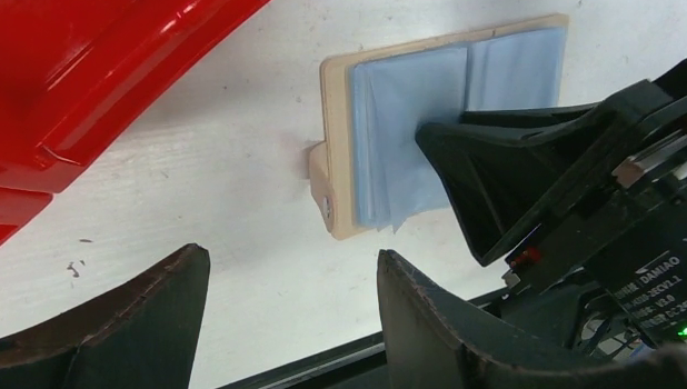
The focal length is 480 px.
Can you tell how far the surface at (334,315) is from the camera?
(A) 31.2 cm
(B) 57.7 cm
A
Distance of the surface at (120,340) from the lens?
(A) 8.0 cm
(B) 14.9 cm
A
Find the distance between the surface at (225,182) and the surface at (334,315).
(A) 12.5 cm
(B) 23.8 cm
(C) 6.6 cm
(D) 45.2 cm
A
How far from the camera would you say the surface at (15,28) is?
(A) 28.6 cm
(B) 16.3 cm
B
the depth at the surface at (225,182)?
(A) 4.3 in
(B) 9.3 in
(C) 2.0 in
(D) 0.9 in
B
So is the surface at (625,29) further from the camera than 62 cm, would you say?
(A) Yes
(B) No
B
